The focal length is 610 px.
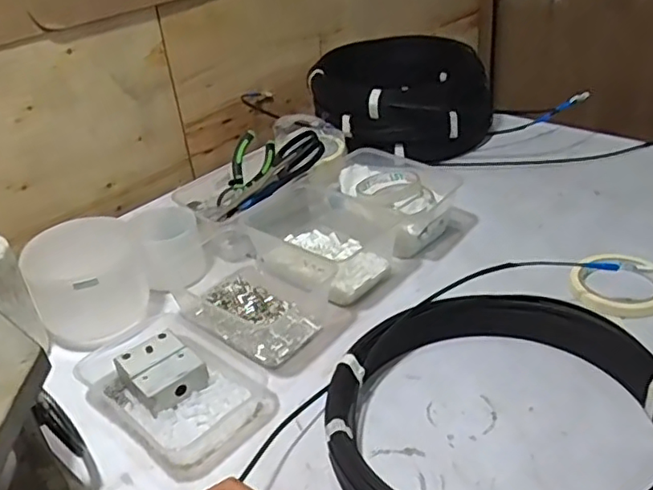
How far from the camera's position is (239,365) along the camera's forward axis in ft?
1.988

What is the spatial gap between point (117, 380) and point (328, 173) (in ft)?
1.252

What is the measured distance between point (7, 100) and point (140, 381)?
0.505 metres

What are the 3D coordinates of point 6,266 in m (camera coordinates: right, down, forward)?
(-0.310, 0.021, 0.588)

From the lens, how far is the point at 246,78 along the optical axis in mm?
1161

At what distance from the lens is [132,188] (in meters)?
1.040

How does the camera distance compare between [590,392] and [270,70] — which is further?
[270,70]

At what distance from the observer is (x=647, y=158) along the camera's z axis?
2.783 feet

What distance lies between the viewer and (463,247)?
0.734 m

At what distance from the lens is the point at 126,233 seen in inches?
27.54

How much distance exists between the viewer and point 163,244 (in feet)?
2.366

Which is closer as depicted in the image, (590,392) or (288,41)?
(590,392)

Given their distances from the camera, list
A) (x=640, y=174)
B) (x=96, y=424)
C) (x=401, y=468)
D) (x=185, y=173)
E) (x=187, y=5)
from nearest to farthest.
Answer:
(x=401, y=468), (x=96, y=424), (x=640, y=174), (x=187, y=5), (x=185, y=173)

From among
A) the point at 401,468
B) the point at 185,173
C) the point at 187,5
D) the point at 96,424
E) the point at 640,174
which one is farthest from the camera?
the point at 185,173

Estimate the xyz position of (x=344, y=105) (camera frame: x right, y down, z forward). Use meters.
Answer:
(0.027, -0.208, 0.913)

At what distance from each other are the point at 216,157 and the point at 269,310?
0.539 meters

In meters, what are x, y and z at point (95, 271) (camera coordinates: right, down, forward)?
(-0.258, 0.030, 0.681)

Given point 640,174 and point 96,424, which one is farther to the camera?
point 640,174

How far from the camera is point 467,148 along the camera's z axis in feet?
3.292

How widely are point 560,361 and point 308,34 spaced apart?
2.846 feet

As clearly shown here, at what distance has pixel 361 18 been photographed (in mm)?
1516

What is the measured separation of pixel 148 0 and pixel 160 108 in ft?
0.567

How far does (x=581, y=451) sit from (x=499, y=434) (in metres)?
0.063
